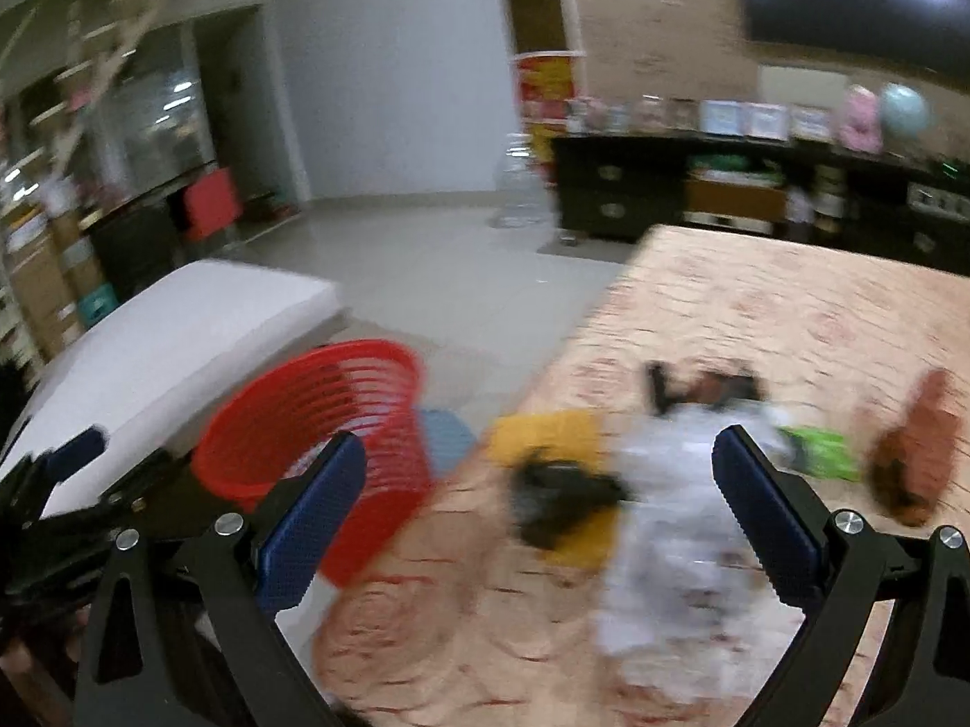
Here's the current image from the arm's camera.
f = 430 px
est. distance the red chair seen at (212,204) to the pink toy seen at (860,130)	292.3 centimetres.
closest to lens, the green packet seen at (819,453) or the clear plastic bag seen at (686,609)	The clear plastic bag.
